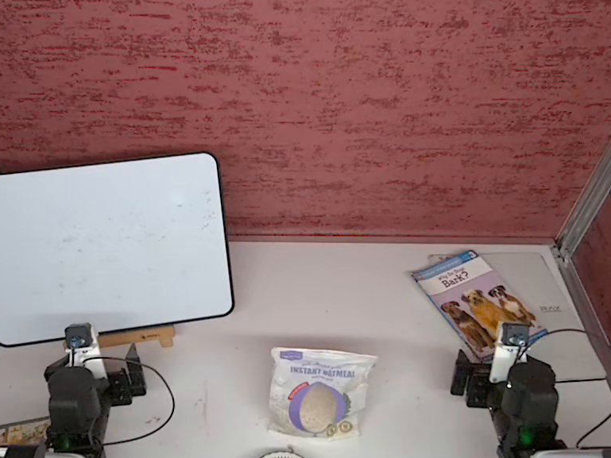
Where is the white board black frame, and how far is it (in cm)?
(63, 252), 94.6 cm
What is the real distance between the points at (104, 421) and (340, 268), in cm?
59.6
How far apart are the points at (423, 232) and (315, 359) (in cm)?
57.1
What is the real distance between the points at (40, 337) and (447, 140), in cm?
81.8
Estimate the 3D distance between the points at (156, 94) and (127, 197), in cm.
21.1
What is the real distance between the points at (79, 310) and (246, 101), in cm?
46.5
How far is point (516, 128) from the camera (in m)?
1.06
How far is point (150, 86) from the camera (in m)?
0.99
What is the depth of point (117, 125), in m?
1.06
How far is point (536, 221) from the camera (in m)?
1.23
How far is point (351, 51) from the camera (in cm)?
94.7
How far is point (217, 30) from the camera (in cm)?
91.6
